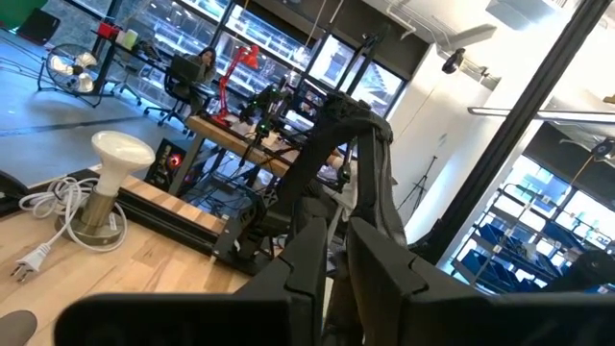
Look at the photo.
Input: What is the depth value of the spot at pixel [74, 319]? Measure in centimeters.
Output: About 3.6 cm
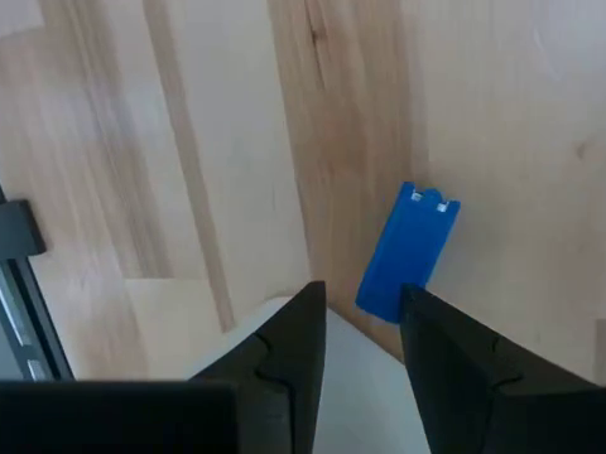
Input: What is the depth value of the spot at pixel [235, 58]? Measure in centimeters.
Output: About 13.2 cm
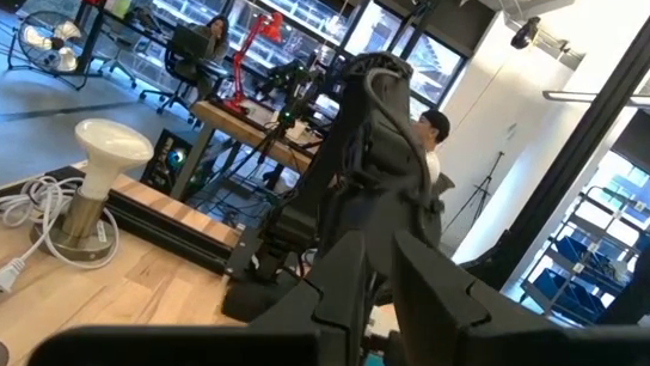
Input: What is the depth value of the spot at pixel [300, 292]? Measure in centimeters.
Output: About 6.9 cm
